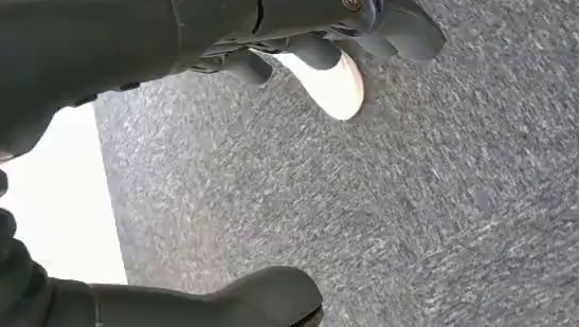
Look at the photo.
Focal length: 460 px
Prompt: Which is closest to the camera between the spot at pixel (170,266) and the spot at pixel (52,176)?
Options: the spot at pixel (170,266) | the spot at pixel (52,176)
Response: the spot at pixel (170,266)

Prompt: Which is closest to the camera between the spot at pixel (220,244) and the spot at pixel (308,105)?
Options: the spot at pixel (220,244) | the spot at pixel (308,105)
Response: the spot at pixel (308,105)

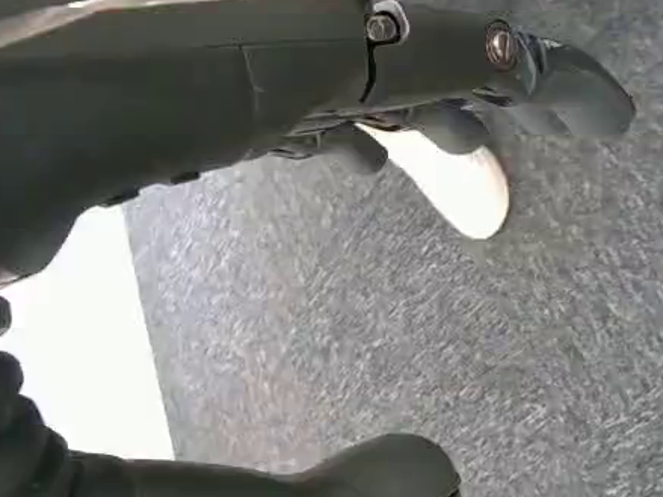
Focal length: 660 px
Prompt: Which is closest to the camera between the spot at pixel (636,417) and the spot at pixel (529,156)?
Options: the spot at pixel (636,417) | the spot at pixel (529,156)
Response: the spot at pixel (636,417)

Prompt: Which is closest to the camera between the spot at pixel (351,197) and the spot at pixel (204,352)?
Options: the spot at pixel (351,197) | the spot at pixel (204,352)
Response: the spot at pixel (351,197)

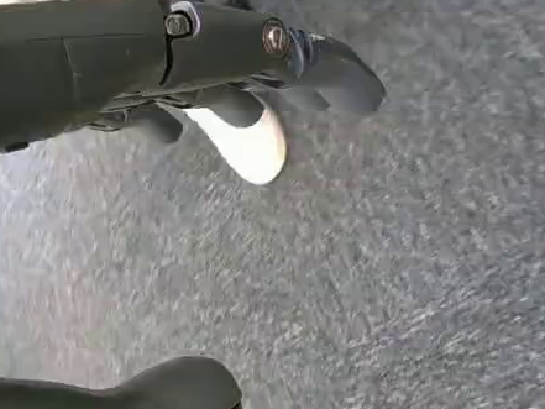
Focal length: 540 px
Prompt: Which is closest to the camera between the spot at pixel (234,174) and the spot at pixel (440,16)?
Options: the spot at pixel (440,16) | the spot at pixel (234,174)
Response: the spot at pixel (440,16)

Prompt: Which is closest to the camera between the spot at pixel (164,271) and the spot at pixel (377,50)?
Options: the spot at pixel (164,271) | the spot at pixel (377,50)
Response: the spot at pixel (377,50)

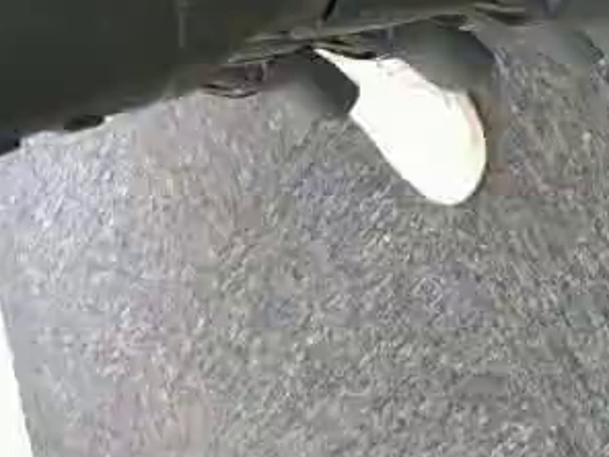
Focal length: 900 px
Prompt: Which is closest to the camera between the spot at pixel (50,245) and the spot at pixel (167,186)?
Options: the spot at pixel (167,186) | the spot at pixel (50,245)
Response: the spot at pixel (167,186)

Prompt: Which is closest to the camera between the spot at pixel (50,320) and the spot at pixel (278,176)?
Options: the spot at pixel (50,320) | the spot at pixel (278,176)
Response: the spot at pixel (278,176)

